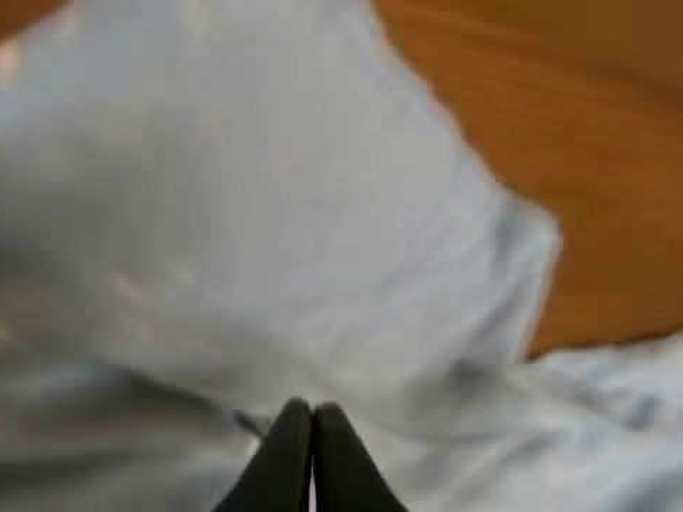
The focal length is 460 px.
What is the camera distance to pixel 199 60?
15.7 centimetres

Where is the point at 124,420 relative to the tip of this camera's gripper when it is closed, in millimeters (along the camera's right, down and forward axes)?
(-58, 15, 39)

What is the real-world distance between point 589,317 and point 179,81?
8.11 inches

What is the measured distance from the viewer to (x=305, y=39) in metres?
0.176

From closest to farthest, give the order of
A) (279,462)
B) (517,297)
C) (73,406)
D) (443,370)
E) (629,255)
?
(279,462)
(73,406)
(443,370)
(517,297)
(629,255)

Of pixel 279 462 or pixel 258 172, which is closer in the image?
pixel 279 462

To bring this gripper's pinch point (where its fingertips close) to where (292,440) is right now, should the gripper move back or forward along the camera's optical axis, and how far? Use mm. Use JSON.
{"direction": "back", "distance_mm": 23}

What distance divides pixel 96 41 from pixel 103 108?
22mm

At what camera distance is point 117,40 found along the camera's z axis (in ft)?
0.479

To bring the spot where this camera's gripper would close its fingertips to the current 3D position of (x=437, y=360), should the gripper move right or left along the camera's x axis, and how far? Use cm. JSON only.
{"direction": "right", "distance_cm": 4.4}

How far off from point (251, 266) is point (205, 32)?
84mm

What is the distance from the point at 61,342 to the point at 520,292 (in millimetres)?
178

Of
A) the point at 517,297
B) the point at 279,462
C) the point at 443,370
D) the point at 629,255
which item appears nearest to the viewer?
the point at 279,462

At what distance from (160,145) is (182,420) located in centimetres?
8.8

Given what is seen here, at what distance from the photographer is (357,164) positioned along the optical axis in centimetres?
18.0

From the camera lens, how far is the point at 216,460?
14.4 cm

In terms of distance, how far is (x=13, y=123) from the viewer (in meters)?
0.130

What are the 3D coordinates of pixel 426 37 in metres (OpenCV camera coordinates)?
(0.036, -0.095, 0.202)

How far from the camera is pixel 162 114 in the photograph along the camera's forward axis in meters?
0.150

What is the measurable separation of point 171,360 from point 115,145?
70mm

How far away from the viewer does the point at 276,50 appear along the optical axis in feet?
0.560

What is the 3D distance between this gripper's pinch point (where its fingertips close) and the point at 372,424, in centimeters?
8.1

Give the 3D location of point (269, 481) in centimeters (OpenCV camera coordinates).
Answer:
(-1.0, 3.0, 6.1)

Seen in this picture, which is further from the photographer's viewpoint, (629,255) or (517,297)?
(629,255)

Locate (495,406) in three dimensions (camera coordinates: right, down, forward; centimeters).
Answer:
(6.3, 6.2, 19.4)

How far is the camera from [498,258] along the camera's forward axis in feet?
0.671
